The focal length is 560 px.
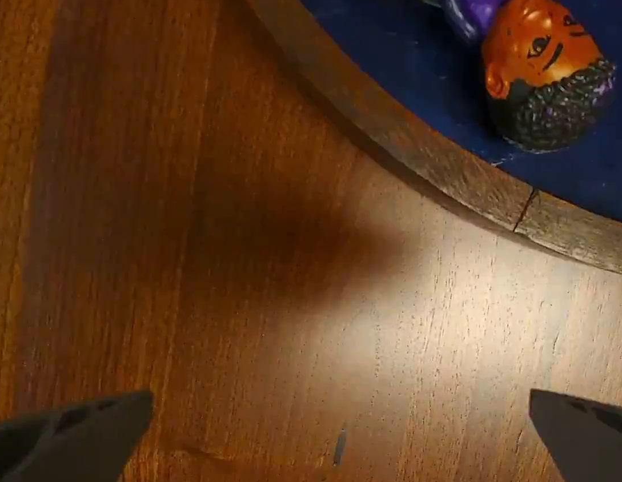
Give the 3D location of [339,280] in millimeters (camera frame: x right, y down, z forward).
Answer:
(11, 16, 222)

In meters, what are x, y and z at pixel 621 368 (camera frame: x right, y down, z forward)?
(0.130, 0.054, 0.220)

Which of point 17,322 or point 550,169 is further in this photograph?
point 17,322

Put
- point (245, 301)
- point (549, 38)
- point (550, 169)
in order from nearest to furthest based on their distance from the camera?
point (549, 38), point (550, 169), point (245, 301)

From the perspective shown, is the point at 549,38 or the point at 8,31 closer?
the point at 549,38

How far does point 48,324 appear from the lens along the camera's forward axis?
228mm

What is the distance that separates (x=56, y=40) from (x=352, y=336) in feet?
0.553

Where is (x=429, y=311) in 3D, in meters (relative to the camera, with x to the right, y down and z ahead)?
(0.048, 0.028, 0.221)

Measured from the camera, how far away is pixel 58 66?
220mm

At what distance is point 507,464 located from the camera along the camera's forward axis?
0.737ft

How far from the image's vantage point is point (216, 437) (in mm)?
229

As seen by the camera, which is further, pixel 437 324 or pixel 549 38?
pixel 437 324

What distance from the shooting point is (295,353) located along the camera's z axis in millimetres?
225

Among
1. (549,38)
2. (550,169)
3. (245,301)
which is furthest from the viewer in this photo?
(245,301)

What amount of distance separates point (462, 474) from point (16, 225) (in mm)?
212

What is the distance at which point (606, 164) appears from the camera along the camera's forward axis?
7.96 inches

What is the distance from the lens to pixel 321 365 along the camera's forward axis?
22.4 centimetres

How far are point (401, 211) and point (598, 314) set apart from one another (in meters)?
0.093

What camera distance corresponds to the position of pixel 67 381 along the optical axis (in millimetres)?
230

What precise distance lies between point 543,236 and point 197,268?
131 mm

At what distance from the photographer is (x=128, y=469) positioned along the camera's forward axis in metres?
0.231

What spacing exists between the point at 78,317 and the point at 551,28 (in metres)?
0.204

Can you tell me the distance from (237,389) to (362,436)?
0.056m
